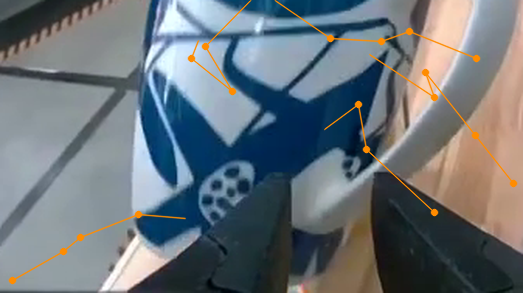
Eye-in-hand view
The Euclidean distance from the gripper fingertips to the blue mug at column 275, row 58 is 3.4 cm.
